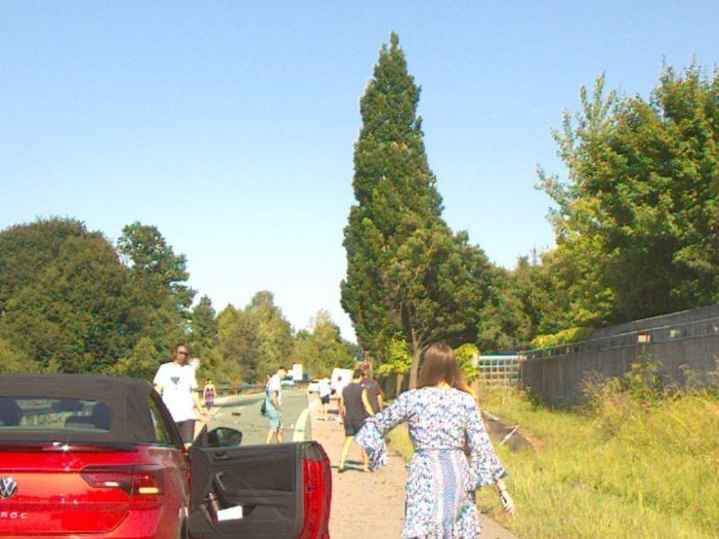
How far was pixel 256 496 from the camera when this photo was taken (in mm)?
10496

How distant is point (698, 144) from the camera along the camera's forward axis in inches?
1268

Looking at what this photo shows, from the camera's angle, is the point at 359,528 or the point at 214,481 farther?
the point at 359,528

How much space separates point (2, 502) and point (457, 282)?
46.9 metres

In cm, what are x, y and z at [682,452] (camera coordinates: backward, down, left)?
(-2299, 255, -472)

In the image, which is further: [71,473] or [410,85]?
[410,85]

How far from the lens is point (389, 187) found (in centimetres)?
6578

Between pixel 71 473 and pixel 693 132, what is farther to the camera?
pixel 693 132

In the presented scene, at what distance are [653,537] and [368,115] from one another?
5454 cm

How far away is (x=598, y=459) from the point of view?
2618 centimetres

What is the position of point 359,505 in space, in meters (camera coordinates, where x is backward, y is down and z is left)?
(-19.52, 2.80, -0.01)

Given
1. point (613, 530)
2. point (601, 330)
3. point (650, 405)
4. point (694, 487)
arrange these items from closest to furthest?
1. point (613, 530)
2. point (694, 487)
3. point (650, 405)
4. point (601, 330)

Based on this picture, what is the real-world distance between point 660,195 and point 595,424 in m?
4.69

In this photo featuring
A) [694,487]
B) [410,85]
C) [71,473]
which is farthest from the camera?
[410,85]

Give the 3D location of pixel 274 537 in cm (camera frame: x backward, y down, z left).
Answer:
(-1036, 169, 56)

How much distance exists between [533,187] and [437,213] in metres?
21.2

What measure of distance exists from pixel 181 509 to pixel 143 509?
6.75 ft

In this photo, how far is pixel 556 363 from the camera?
138 feet

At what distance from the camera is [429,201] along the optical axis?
6712cm

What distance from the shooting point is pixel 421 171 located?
66689mm

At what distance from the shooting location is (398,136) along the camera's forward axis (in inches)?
2625

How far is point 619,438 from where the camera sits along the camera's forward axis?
27.1 m

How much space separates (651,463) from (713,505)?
204 inches
